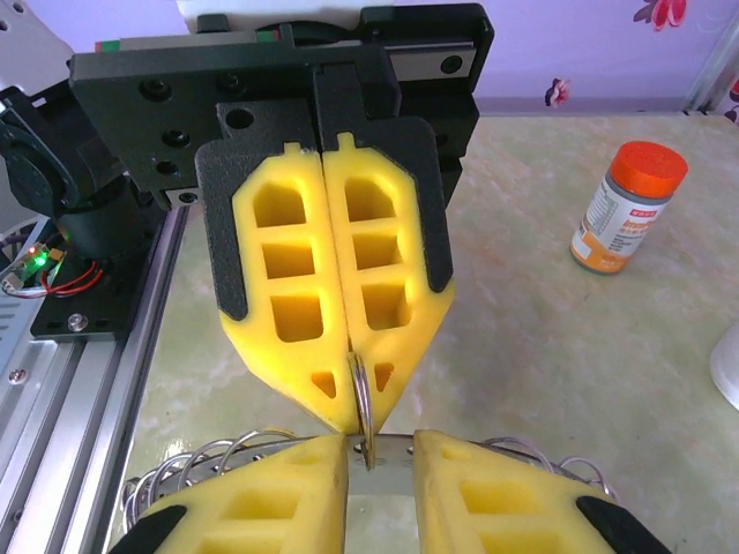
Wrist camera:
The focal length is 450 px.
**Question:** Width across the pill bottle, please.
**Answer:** About 5.0 centimetres.

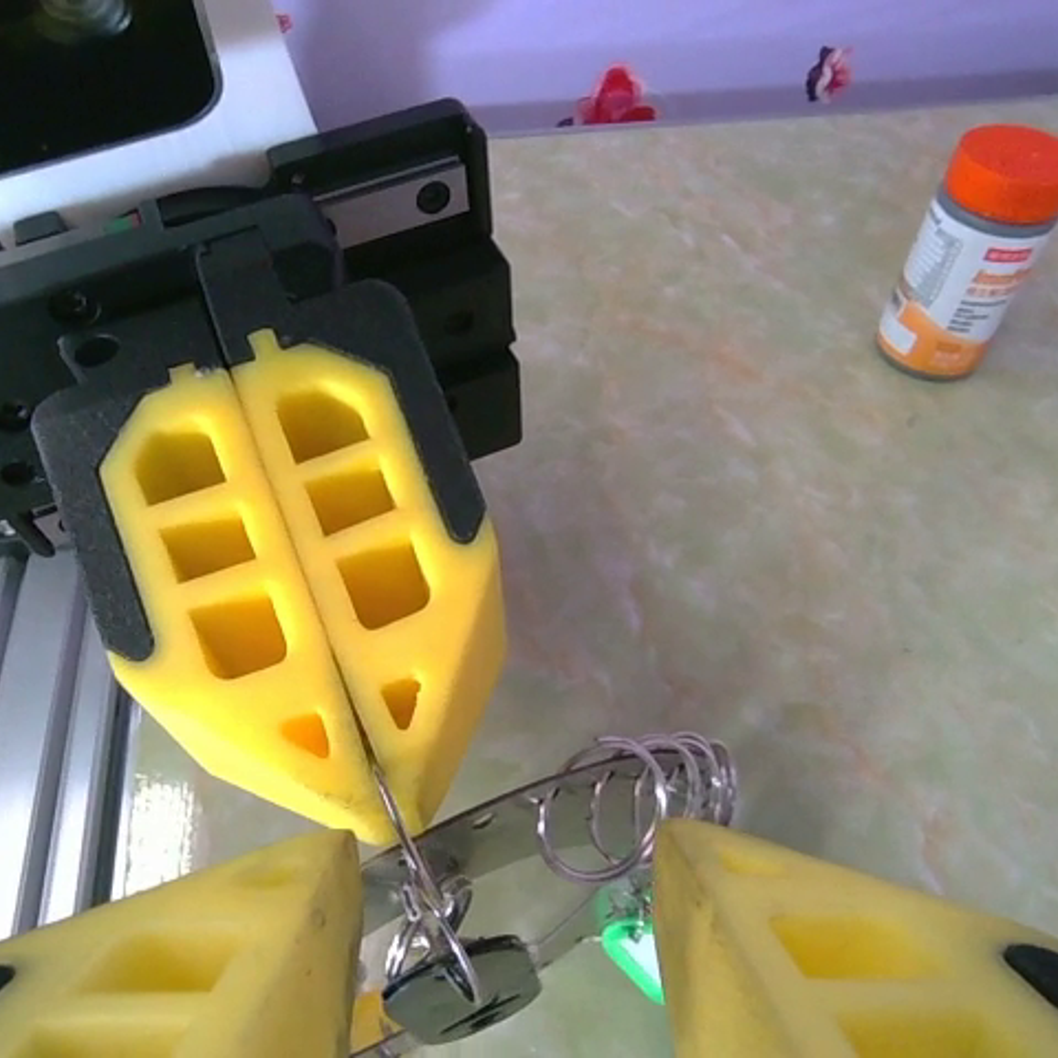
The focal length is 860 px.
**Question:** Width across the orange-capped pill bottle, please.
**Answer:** About 5.1 centimetres.

